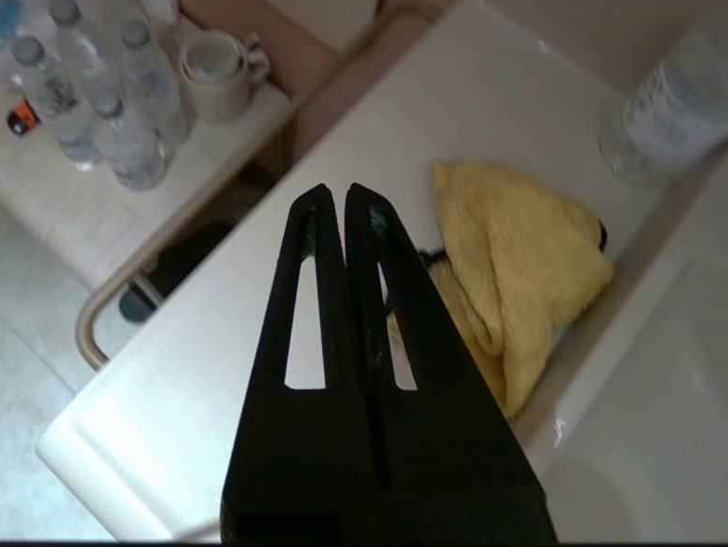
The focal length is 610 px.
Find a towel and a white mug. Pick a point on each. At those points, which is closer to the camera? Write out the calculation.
Towel: pixel (522, 272), depth ≈ 37.0 cm
White mug: pixel (224, 64), depth ≈ 86.3 cm
Comparison: 37.0 < 86.3
Closer: towel
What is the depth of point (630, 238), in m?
0.44
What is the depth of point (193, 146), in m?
0.94
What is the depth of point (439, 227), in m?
0.43
